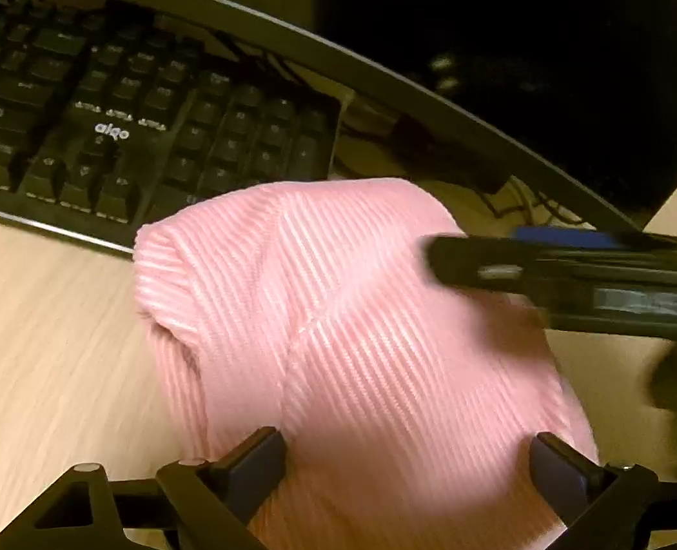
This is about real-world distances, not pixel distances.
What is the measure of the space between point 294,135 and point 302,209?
0.126m

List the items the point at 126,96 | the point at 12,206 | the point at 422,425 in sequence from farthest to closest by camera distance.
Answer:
the point at 126,96 → the point at 12,206 → the point at 422,425

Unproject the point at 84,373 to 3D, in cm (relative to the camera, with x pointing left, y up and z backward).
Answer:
(10.2, -3.5, -16.9)

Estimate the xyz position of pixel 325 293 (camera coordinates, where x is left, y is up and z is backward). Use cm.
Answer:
(0.4, -0.6, -15.1)

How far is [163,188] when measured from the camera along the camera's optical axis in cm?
22.7

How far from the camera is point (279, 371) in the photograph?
0.144m

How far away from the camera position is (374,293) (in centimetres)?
15.3

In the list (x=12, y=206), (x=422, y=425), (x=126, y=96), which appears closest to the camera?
(x=422, y=425)

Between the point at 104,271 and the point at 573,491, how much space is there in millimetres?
207

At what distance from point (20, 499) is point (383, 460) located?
0.126 metres

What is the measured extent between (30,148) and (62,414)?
0.443 feet

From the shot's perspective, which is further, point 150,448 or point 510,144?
point 510,144

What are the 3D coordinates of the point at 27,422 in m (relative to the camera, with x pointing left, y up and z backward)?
(0.117, -0.049, -0.145)

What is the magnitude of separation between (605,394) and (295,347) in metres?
0.278

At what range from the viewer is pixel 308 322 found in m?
0.148

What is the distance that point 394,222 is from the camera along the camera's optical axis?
170mm

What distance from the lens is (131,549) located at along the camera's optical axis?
0.061 metres

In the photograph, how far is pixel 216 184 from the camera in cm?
23.7

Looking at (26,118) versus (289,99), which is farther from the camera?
(289,99)

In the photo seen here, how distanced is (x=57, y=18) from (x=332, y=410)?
0.287 metres

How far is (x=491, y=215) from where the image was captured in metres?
0.420

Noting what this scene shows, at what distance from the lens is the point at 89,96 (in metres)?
0.227

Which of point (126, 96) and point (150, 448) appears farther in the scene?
point (126, 96)
